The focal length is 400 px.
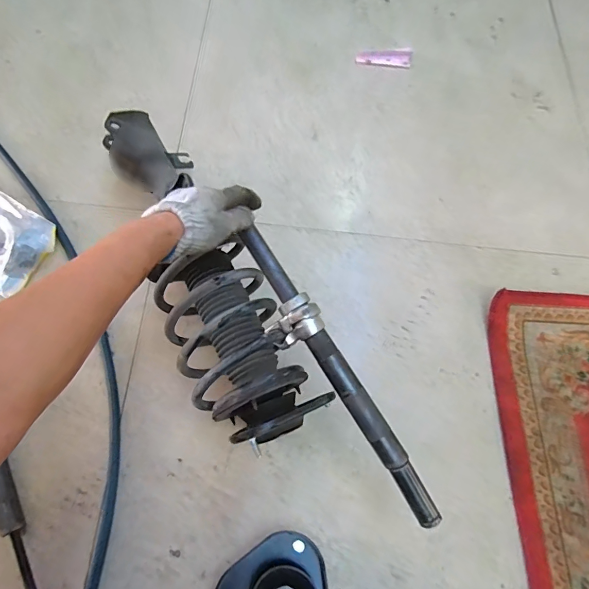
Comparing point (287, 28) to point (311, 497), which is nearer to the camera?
point (311, 497)

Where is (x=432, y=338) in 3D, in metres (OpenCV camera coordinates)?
(0.216, 0.076, 0.685)

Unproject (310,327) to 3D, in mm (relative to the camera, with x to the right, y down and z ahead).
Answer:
(15, 43, 499)

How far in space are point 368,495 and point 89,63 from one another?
998mm

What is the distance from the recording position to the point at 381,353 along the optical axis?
664 mm

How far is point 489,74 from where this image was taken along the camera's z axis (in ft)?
3.157

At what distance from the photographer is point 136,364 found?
1.930ft

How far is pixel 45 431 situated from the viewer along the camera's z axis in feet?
1.742

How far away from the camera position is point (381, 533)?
1.805ft

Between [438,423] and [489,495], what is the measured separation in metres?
0.112

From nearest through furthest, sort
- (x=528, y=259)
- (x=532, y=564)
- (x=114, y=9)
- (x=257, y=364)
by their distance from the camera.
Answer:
(x=257, y=364) < (x=532, y=564) < (x=528, y=259) < (x=114, y=9)

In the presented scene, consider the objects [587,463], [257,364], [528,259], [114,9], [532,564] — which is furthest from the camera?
[114,9]

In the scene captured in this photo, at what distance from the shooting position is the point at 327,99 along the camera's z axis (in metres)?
0.884

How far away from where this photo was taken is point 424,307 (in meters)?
0.706

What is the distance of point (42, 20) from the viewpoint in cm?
87.1

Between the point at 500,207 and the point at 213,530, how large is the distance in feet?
2.464

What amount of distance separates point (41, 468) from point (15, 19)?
0.971 m

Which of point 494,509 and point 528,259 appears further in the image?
point 528,259

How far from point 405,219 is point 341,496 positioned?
494 millimetres

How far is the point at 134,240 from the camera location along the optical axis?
0.363 m

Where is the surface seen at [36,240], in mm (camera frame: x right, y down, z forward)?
(-438, -90, 618)

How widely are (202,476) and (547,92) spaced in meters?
1.031
